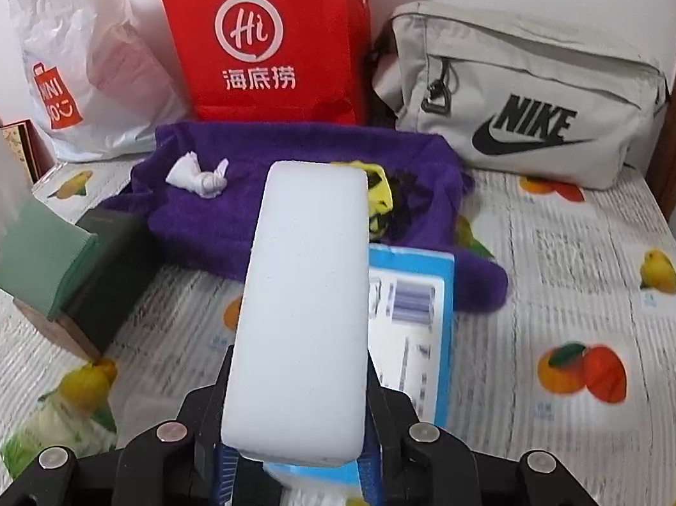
If the white sponge block at x=298, y=372 and the Nike pouch swapped places, which way would the white sponge block at x=298, y=372 have to move across the image, right or left? right
If I push the Nike pouch from its left side, will it move away from the centre or toward the centre of the photo? away from the centre
To hold on to the purple towel at x=224, y=222 for as long as possible while panning, which way should the camera go, right or left? left
In a top-to-bottom list of what's in the photo, would the Nike pouch be placed ahead of the white sponge block at x=298, y=372? yes
